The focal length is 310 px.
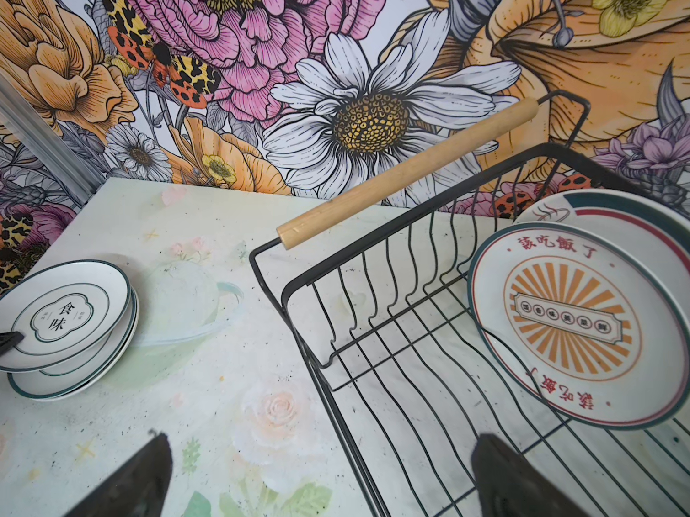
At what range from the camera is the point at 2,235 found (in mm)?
525

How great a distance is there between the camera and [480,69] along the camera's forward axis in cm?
34.9

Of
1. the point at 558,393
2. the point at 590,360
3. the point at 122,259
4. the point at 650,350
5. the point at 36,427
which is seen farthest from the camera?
the point at 122,259

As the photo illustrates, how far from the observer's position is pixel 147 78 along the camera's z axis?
0.440 meters

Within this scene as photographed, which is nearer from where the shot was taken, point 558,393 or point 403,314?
point 558,393

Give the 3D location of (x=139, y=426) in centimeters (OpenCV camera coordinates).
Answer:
(-25.5, 19.4, 35.0)

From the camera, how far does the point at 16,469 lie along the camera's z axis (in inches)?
13.11

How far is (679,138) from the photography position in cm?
36.3

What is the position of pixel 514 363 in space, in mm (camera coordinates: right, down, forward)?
(183, 109, 344)

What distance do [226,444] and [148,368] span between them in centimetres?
15.5

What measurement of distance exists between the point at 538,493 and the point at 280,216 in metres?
0.496

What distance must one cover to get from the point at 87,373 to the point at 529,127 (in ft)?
2.050

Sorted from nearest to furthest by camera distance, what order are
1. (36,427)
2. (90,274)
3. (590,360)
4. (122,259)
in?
(590,360), (36,427), (90,274), (122,259)

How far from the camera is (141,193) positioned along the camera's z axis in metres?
0.599

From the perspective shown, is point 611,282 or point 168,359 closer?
point 611,282

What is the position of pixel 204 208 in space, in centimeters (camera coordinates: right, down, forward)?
(-26.2, -8.4, 55.4)

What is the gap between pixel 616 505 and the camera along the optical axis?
0.281 m

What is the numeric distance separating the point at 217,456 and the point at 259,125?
1.367 ft

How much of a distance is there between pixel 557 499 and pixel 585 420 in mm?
292

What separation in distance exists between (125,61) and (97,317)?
34.4 cm

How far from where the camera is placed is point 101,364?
38.0cm

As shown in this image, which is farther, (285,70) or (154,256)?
(154,256)

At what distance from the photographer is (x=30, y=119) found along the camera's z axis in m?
0.539
